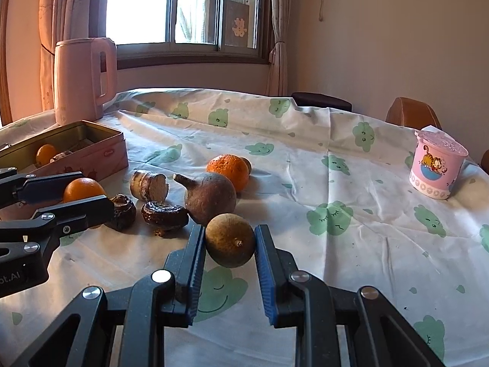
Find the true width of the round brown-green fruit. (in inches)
Roughly 0.9 inches.
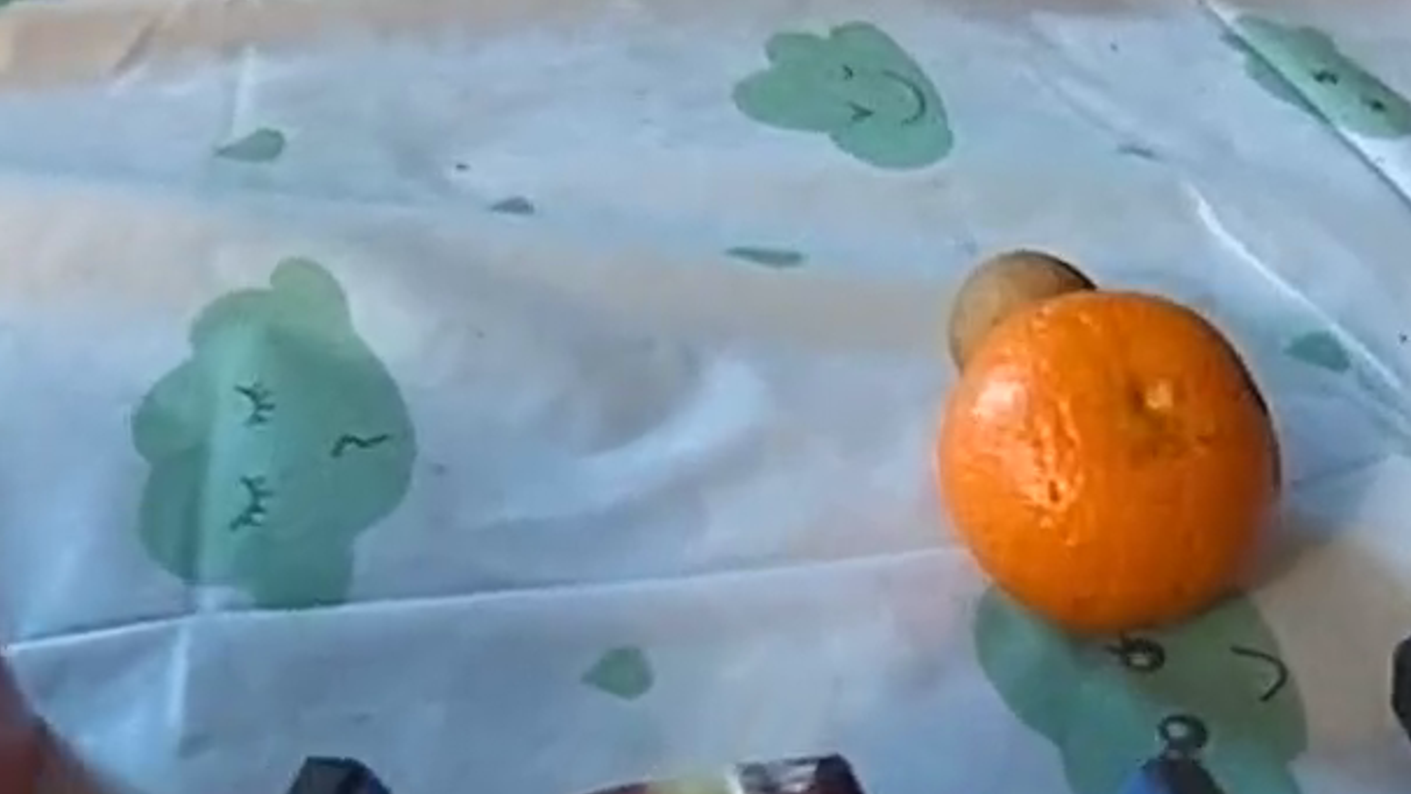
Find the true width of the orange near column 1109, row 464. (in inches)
Roughly 1.8 inches.
